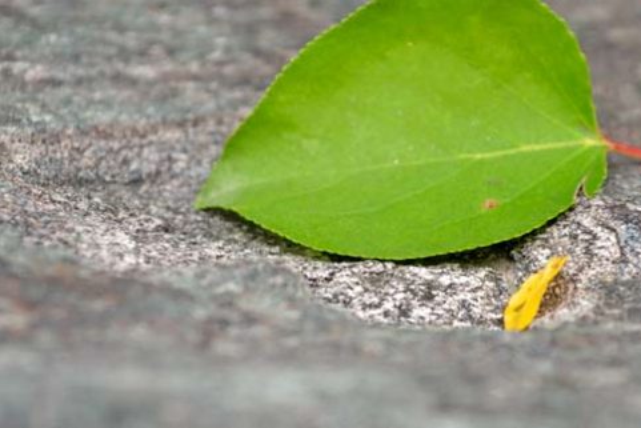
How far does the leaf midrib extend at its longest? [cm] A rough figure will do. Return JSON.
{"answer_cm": 5}
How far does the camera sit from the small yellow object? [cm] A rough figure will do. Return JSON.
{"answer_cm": 27}
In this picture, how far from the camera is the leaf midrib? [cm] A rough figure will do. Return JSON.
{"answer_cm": 29}
